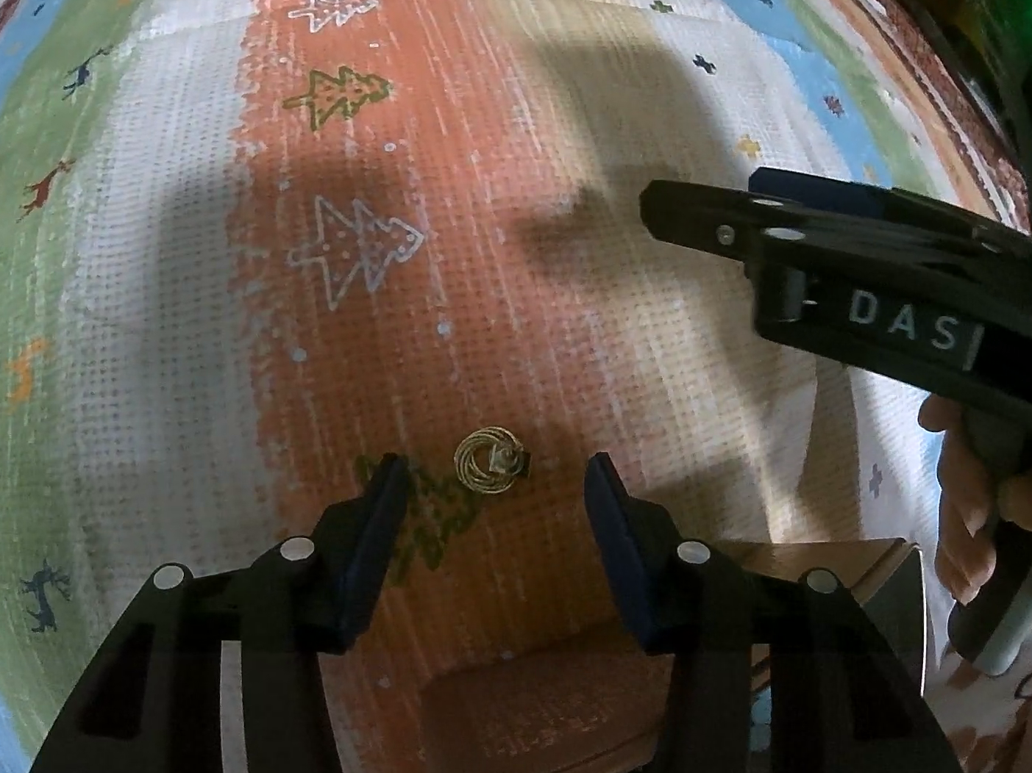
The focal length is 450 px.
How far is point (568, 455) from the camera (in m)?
0.134
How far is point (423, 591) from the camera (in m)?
0.116
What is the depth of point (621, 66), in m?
0.180
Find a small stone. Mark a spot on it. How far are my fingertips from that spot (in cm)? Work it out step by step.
Where the fingertips would meet: pixel (496, 474), depth ≈ 13.1 cm
Small stone: pixel (490, 470), depth ≈ 12.8 cm
Forward = object depth - fingertip depth = 12.8 - 13.1 = -0.3 cm
Right of the fingertips ≈ -0.2 cm
Down from the fingertips ≈ -0.2 cm
Straight-line distance = √(forward² + right² + down²) = √((-0.3)² + (-0.2)² + (-0.2)²) = 0.4 cm
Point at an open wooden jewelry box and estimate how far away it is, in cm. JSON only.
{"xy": [563, 731], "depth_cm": 7.0}
